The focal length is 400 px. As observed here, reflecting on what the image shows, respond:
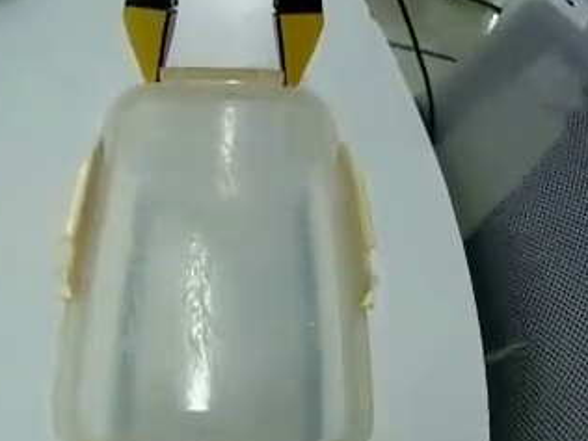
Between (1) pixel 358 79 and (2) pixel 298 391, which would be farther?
(1) pixel 358 79

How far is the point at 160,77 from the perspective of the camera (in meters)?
0.181

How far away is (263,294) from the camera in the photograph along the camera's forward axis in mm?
194

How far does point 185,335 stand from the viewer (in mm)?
177

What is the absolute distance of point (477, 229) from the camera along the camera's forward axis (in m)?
0.322

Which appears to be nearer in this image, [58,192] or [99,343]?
[99,343]

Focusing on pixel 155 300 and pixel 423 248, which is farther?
pixel 423 248

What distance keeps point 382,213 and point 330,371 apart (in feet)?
0.444

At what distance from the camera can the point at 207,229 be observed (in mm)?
205

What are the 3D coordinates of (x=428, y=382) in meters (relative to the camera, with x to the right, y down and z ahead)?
(0.086, 0.094, 0.217)

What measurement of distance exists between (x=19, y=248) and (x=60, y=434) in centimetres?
13.5

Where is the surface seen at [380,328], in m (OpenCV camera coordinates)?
(0.054, 0.064, 0.231)

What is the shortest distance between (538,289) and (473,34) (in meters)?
2.864

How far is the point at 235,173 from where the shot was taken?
0.716ft

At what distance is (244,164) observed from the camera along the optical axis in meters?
0.220

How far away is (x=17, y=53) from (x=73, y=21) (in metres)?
0.081

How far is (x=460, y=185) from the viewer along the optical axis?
34.8 cm
